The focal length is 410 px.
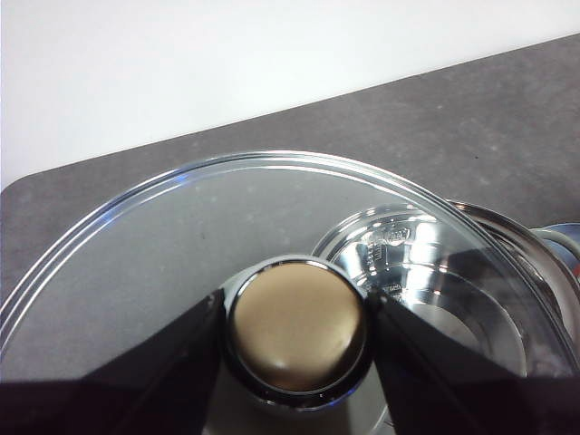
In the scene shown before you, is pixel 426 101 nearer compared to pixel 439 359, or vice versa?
pixel 439 359

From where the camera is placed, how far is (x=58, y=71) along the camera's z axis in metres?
0.683

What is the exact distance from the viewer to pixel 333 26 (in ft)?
2.485

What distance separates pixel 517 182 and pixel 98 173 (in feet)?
2.401

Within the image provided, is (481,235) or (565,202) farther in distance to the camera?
(565,202)

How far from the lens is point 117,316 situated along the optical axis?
462 mm

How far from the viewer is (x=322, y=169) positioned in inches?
8.21

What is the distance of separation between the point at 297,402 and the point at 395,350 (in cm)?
2.7

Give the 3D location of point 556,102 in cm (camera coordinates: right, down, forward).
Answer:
(48.7, -21.6, 77.5)

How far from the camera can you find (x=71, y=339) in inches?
19.19

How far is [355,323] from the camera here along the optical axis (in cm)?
11.0

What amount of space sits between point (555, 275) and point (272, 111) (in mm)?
615

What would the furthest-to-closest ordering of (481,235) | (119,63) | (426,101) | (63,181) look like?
(426,101) > (63,181) > (119,63) > (481,235)

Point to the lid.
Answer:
[163, 244]

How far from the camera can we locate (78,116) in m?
0.743

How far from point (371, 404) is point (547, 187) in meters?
0.610

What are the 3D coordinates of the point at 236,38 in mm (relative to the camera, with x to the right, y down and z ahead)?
(-105, -316, 725)

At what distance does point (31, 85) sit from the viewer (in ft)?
2.247
